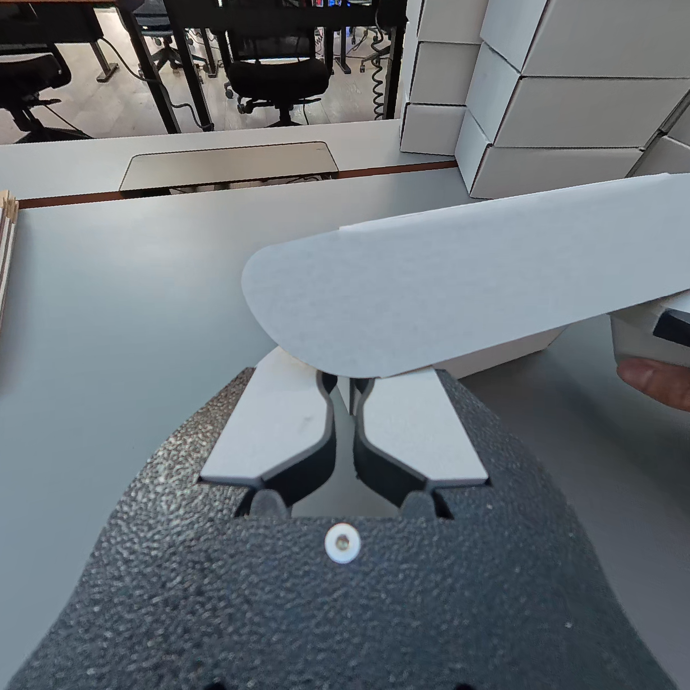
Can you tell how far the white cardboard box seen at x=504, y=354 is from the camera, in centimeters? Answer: 18.8 centimeters from the camera.
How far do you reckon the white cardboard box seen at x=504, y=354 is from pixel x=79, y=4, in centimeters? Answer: It comes to 174.8 centimeters.
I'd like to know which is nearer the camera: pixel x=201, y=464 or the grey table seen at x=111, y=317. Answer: Pixel x=201, y=464 is in front.
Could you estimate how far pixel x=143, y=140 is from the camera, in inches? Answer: Roughly 16.0 inches.
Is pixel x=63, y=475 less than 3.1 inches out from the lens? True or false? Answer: False
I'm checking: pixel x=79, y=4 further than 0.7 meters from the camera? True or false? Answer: True
